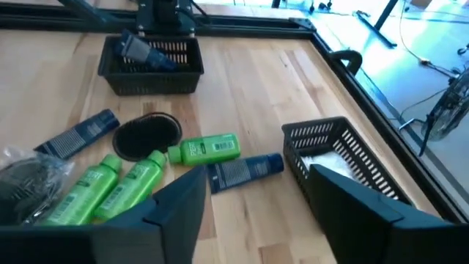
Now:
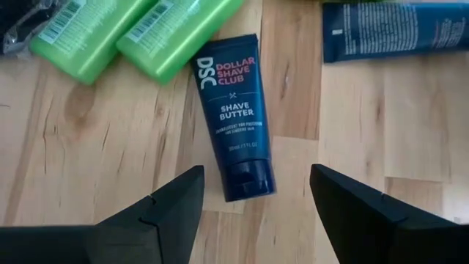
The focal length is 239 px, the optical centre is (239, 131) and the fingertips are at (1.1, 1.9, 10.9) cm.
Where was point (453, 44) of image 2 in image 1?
[265, 173]
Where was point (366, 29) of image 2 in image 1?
[227, 174]
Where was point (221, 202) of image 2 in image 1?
out of view
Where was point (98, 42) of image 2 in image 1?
[83, 213]
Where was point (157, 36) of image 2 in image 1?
[117, 203]
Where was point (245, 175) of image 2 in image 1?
out of view
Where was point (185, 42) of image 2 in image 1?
[133, 202]
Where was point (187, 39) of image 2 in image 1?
[135, 200]
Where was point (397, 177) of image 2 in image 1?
[264, 246]
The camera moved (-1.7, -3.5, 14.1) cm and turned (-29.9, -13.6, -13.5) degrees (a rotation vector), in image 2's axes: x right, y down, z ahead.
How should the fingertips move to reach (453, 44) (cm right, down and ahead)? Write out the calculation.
Same point in image 1: (265, 173)
Lens distortion: small
Corrected for the turn = (265, 173) rotated by (29.9, 13.6, 13.5) degrees = (332, 57)
Parallax in x = 332 − 453 = -121 px
Pixels from centre = 332 − 239 = 93 px
Depth = (focal length × move right − pixels from centre × move ahead) / parallax = (239 × (-1.7) − 93 × 14.1) / (-121) = (-406.3 − 1311.3) / (-121) = -1717.6 / (-121) = 14.2 cm
Right of the camera ≈ 12.9 cm
Down from the camera ≈ -5.3 cm
Offset = (right, down, depth) − fingertips = (12.9, -5.3, 14.2) − (1.1, 1.9, 10.9) = (11.8, -7.2, 3.3) cm
Between the fingers? no
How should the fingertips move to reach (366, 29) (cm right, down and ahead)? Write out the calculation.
Same point in image 1: (227, 174)
Lens distortion: small
Corrected for the turn = (227, 174) rotated by (29.9, 13.6, 13.5) degrees = (291, 49)
Parallax in x = 291 − 366 = -75 px
Pixels from centre = 291 − 239 = 52 px
Depth = (focal length × move right − pixels from centre × move ahead) / parallax = (239 × (-1.7) − 52 × 14.1) / (-75) = (-406.3 − 733.2) / (-75) = -1139.5 / (-75) = 15.2 cm
Right of the camera ≈ 8.2 cm
Down from the camera ≈ -6.6 cm
Offset = (right, down, depth) − fingertips = (8.2, -6.6, 15.2) − (1.1, 1.9, 10.9) = (7.1, -8.5, 4.3) cm
Between the fingers? no
